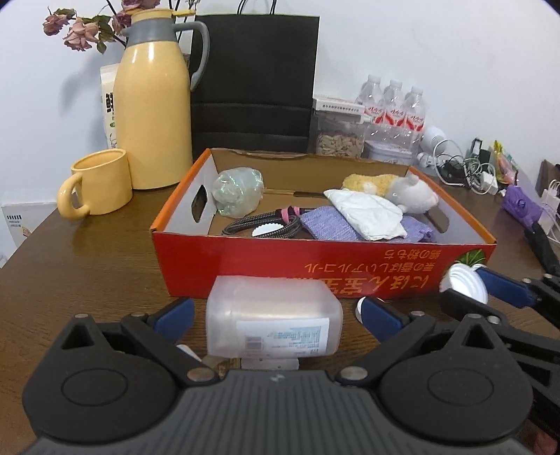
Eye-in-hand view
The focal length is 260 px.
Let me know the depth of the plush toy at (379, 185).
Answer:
roughly 338 mm
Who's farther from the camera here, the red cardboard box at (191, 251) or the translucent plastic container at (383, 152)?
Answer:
the translucent plastic container
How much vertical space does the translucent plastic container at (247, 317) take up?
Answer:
roughly 57 mm
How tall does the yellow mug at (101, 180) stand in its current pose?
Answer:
roughly 77 mm
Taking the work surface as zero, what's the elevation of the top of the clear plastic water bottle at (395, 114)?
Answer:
roughly 215 mm
